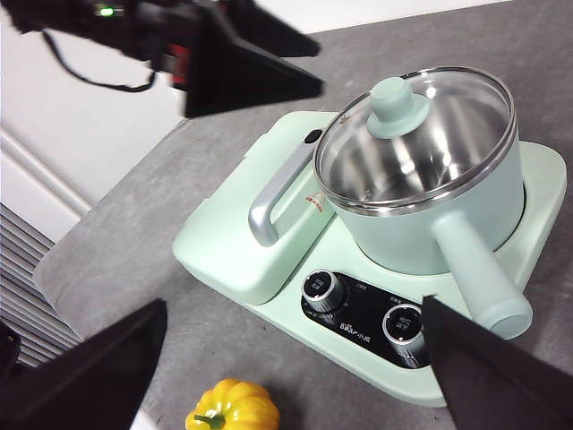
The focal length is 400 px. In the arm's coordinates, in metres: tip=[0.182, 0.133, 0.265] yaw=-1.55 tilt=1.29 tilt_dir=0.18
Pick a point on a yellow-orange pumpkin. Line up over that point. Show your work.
Yellow-orange pumpkin: at (231, 408)
Going straight down, the gripper lands: below the picture
Error right in the picture ~ -0.158 m
Error up in the picture ~ 0.079 m
Picture right, in the arm's axes = (cos(yaw), sin(yaw)) = (cos(-1.55), sin(-1.55)) = (0.021, -1.000)
Picture up, in the arm's axes = (-sin(yaw), cos(yaw)) = (1.000, 0.021)
Move = error right * picture right + error up * picture up = -0.158 * (0.021, -1.000) + 0.079 * (1.000, 0.021) = (0.076, 0.160) m
Target = tip + move = (0.182, 0.133) + (0.076, 0.160) = (0.258, 0.293) m
Distance to move = sqrt(0.076**2 + 0.160**2) = 0.177 m
Lined up before moving (within 0.02 m)? 0.177 >= 0.02, so no
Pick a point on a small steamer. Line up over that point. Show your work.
Small steamer: at (447, 215)
Going straight down, the gripper lands: below the picture
Error right in the picture ~ 0.056 m
Error up in the picture ~ 0.134 m
Picture right, in the arm's axes = (cos(yaw), sin(yaw)) = (cos(-1.55), sin(-1.55)) = (0.021, -1.000)
Picture up, in the arm's axes = (-sin(yaw), cos(yaw)) = (1.000, 0.021)
Move = error right * picture right + error up * picture up = 0.056 * (0.021, -1.000) + 0.134 * (1.000, 0.021) = (0.135, -0.053) m
Target = tip + move = (0.182, 0.133) + (0.135, -0.053) = (0.317, 0.080) m
Distance to move = sqrt(0.135**2 + (-0.053)**2) = 0.145 m
Lined up before moving (within 0.02 m)? 0.145 >= 0.02, so no
